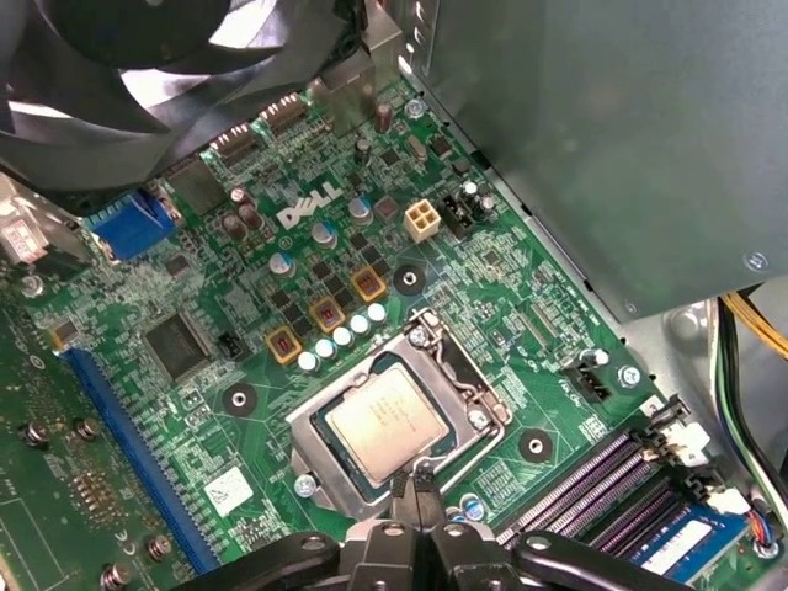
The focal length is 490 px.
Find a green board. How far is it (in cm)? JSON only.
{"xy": [515, 313], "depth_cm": 18.5}
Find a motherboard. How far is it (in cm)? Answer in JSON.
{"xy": [337, 314], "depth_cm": 17.6}
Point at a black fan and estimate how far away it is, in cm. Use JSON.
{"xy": [67, 49], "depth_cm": 10.1}
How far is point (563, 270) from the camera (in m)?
0.190
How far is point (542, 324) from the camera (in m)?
0.184
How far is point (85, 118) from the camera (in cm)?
12.2
